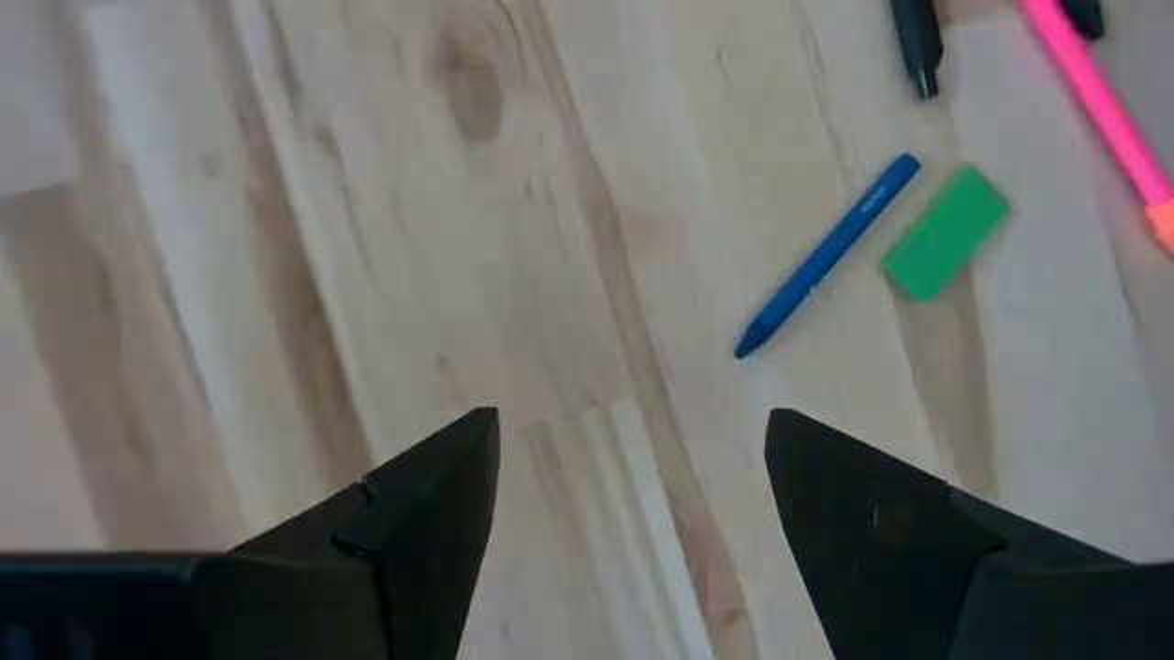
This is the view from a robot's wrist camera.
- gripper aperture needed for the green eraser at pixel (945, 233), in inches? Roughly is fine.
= 1
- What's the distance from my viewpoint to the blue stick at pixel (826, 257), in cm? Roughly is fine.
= 20
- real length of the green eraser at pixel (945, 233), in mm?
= 49
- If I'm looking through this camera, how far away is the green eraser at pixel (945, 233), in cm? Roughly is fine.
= 20
